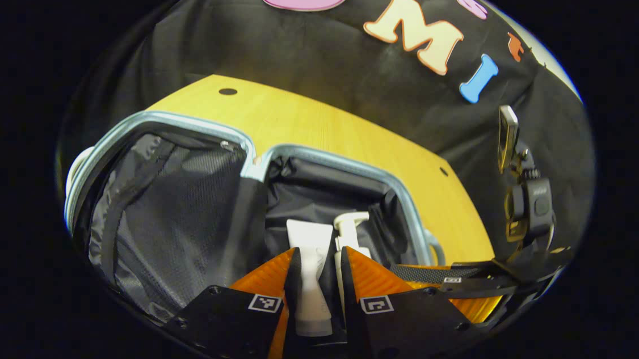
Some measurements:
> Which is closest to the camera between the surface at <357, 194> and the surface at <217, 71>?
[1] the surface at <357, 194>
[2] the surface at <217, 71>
1
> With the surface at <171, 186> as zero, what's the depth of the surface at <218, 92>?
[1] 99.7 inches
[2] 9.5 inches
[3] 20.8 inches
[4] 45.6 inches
2
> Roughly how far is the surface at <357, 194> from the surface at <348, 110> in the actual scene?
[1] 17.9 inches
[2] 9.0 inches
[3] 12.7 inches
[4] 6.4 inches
1
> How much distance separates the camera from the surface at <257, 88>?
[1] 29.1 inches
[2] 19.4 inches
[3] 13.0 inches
2
